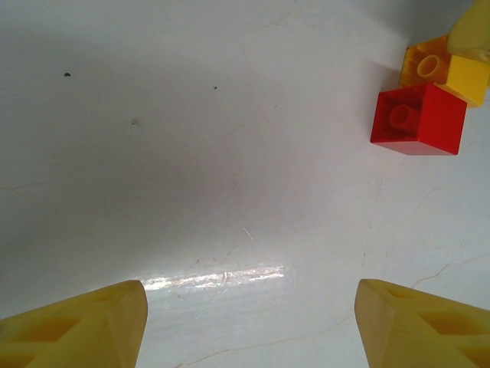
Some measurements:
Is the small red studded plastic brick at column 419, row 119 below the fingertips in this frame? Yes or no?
No.
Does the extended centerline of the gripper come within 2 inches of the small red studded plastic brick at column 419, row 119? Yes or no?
No.
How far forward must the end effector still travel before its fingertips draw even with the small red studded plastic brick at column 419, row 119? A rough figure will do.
That'd be 4 inches.
